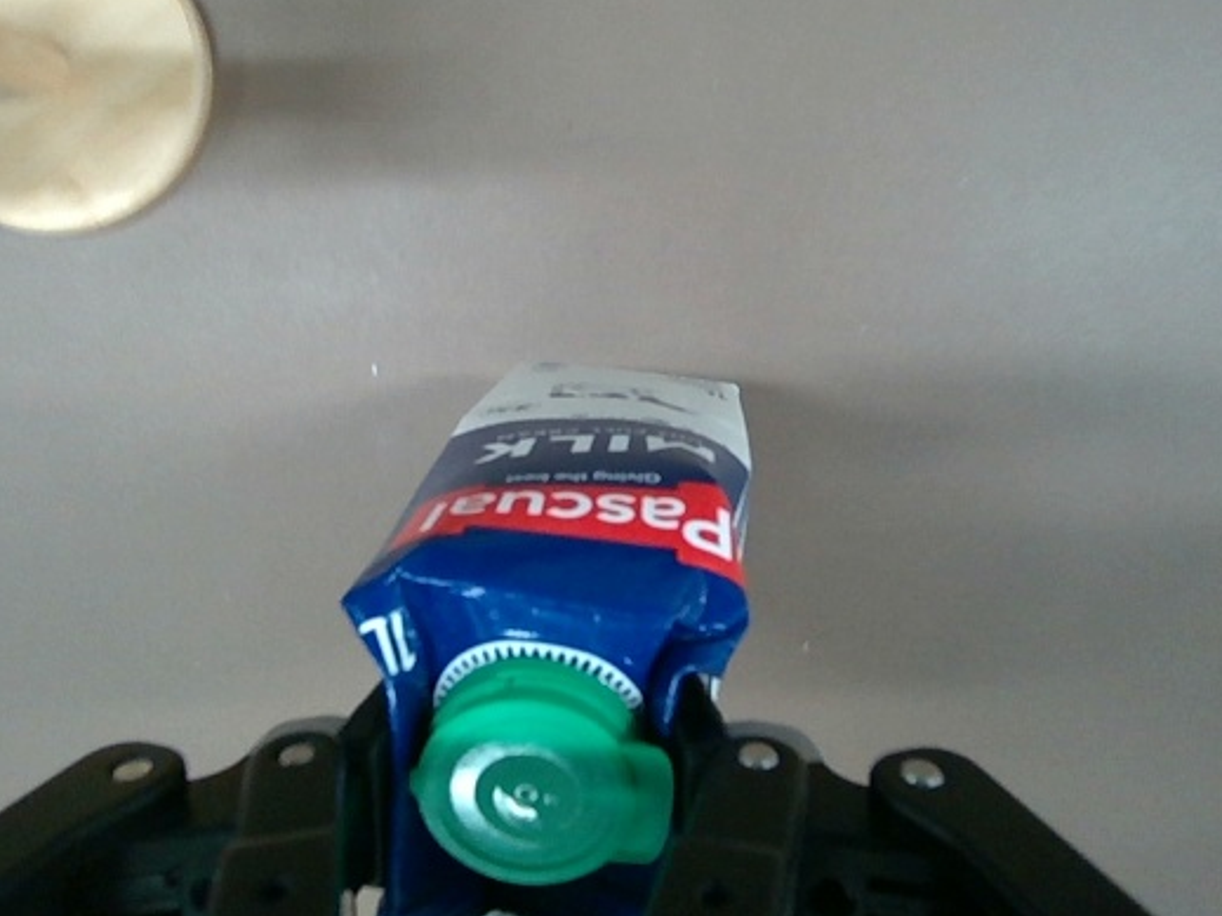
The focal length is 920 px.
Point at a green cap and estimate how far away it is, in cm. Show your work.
Position in the image: (538, 782)
Edges: (508, 881), (591, 676)
Span in the image = sqrt((591 - 508)^2 + (881 - 676)^2) = 221 px
True span: about 3.0 cm
Distance = focal length * true span / span in the image = 920 * 3.0 / 221 = 12.5 cm
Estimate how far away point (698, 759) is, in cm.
12.4
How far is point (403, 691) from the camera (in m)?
0.13
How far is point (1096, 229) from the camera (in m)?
0.36
